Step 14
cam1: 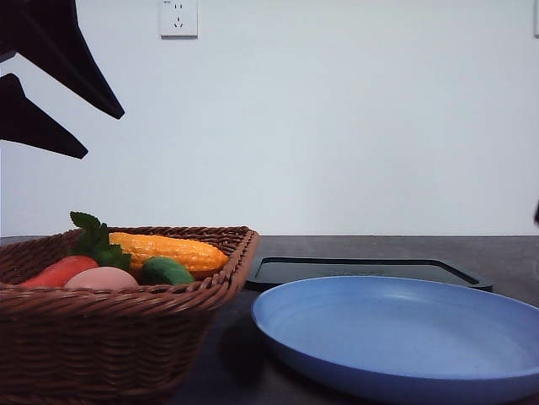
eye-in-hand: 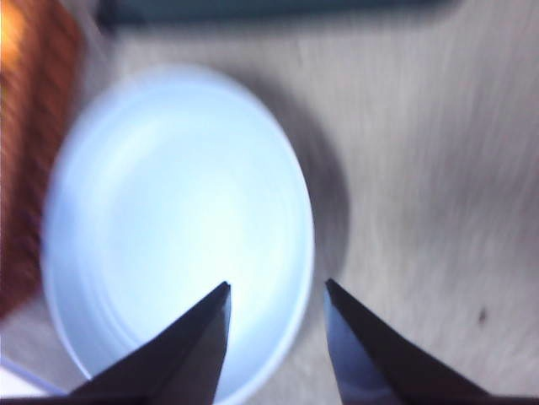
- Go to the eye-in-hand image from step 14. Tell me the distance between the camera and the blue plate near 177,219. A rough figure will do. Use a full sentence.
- Relative to the camera, the blue plate near 177,219 sits at a depth of 25 centimeters.
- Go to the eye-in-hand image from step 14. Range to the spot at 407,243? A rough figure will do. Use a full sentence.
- The spot at 407,243 has a depth from the camera of 18 centimeters.
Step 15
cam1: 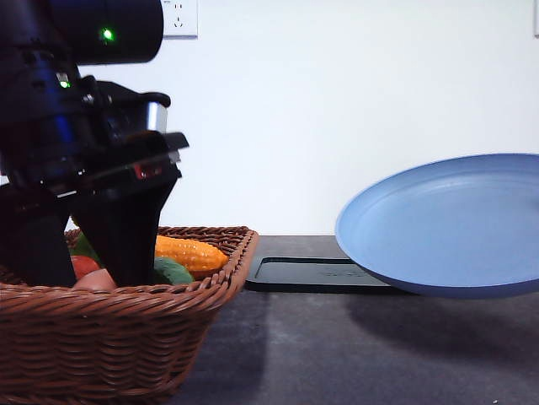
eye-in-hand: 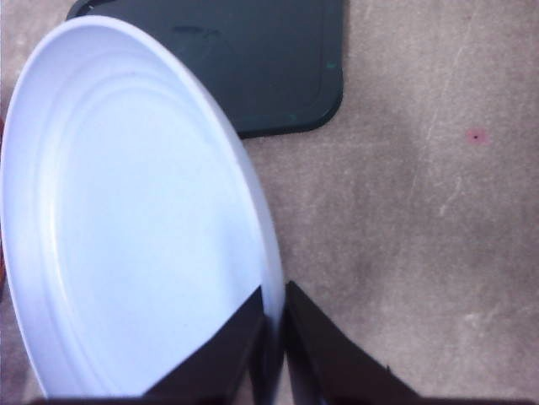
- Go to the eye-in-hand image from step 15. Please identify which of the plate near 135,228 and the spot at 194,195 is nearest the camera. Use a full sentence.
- Of the two, the plate near 135,228 and the spot at 194,195, the one nearest the camera is the spot at 194,195.
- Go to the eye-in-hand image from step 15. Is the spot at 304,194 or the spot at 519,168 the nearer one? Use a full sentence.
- Of the spot at 519,168 and the spot at 304,194, the one nearer the lens is the spot at 519,168.
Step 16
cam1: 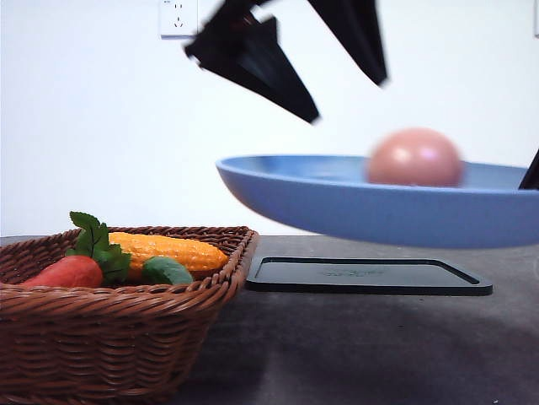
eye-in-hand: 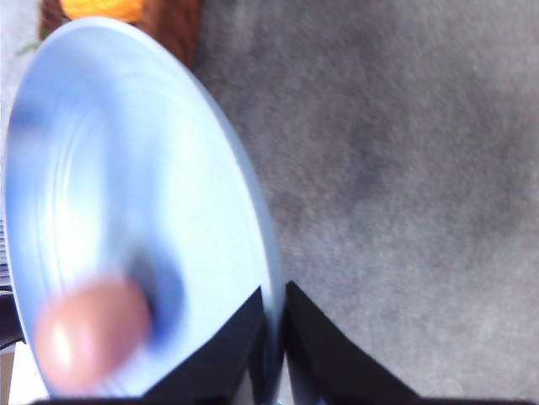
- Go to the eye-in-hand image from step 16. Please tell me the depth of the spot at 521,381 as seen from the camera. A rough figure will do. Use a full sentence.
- The spot at 521,381 has a depth from the camera of 16 centimeters.
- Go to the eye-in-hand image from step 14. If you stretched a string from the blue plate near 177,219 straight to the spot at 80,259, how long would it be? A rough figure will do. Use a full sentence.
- The spot at 80,259 lies at a distance from the blue plate near 177,219 of about 8 centimeters.
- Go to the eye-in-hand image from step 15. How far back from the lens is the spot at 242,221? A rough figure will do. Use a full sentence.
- In camera coordinates, the spot at 242,221 has a depth of 13 centimeters.
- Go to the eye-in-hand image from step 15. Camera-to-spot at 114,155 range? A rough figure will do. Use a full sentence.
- The spot at 114,155 sits 18 centimeters from the camera.
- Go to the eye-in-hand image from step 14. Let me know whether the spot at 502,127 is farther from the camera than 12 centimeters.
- yes
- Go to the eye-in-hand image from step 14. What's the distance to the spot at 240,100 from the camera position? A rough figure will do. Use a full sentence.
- The z-distance from the camera to the spot at 240,100 is 21 centimeters.
